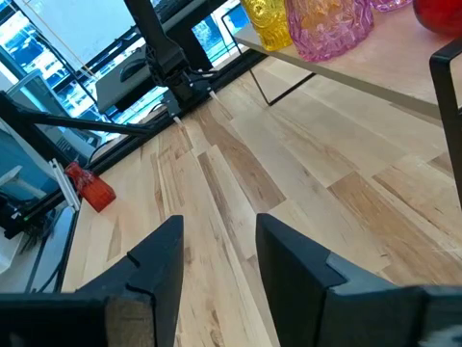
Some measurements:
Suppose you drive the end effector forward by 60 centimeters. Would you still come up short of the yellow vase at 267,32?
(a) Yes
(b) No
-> (b) No
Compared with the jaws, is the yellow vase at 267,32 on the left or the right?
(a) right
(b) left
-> (a) right
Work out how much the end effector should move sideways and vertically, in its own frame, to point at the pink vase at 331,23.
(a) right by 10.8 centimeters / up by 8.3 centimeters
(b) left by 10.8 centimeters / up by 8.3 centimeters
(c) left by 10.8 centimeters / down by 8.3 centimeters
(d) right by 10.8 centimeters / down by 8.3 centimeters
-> (a) right by 10.8 centimeters / up by 8.3 centimeters
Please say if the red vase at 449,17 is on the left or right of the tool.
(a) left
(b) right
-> (b) right
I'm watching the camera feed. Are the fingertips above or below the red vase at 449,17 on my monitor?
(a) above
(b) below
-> (b) below
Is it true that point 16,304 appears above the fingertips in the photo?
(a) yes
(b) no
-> (b) no
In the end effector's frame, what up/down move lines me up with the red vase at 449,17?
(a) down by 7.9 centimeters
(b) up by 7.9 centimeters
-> (b) up by 7.9 centimeters
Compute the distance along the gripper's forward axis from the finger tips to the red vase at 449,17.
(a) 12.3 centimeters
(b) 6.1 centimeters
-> (a) 12.3 centimeters
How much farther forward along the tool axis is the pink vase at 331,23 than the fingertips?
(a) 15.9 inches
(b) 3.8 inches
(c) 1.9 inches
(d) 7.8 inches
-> (d) 7.8 inches
